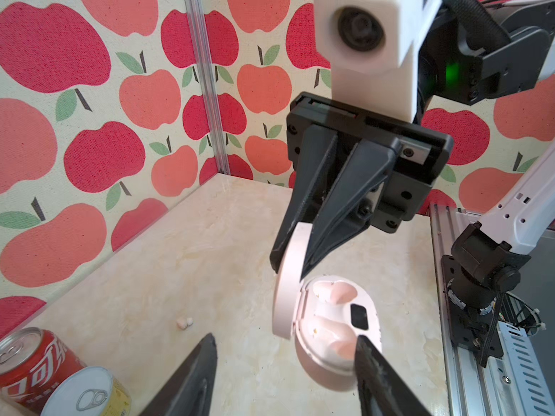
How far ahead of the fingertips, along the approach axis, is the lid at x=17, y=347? Around 13.0 cm to go.
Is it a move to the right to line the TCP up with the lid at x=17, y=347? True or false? false
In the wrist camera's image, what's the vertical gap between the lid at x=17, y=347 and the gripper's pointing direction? You need 18.8 cm down.
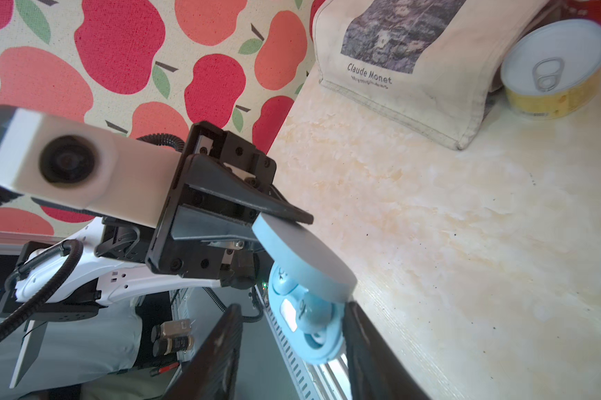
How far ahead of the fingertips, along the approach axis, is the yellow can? Around 20.2 cm to go.
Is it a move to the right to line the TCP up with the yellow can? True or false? true
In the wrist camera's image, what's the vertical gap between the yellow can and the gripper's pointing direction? You need 8.2 cm up.
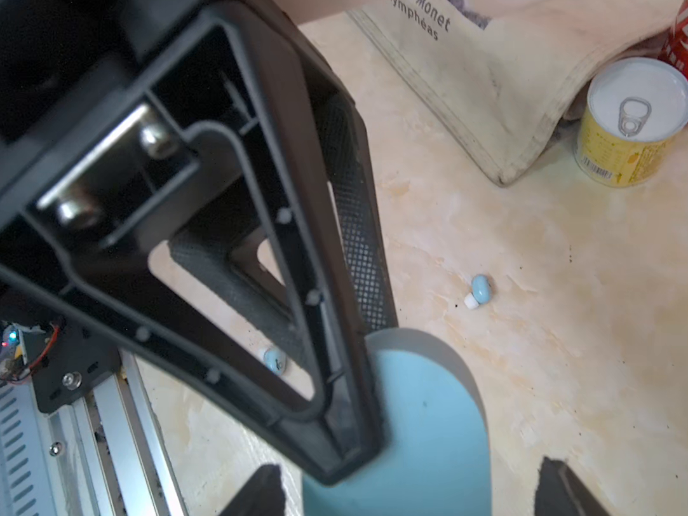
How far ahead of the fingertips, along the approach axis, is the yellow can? Around 27.5 cm to go.
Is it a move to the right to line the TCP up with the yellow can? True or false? true
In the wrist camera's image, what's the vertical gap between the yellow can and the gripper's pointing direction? You need 3.6 cm up.
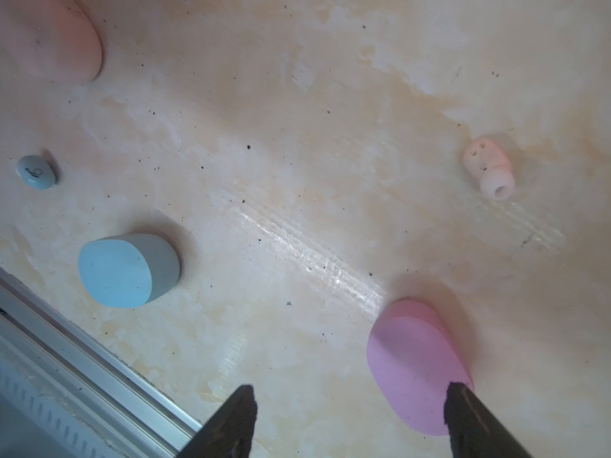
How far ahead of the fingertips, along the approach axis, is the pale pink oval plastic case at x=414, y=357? Around 3.3 cm to go.
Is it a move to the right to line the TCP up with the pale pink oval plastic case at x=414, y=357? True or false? true
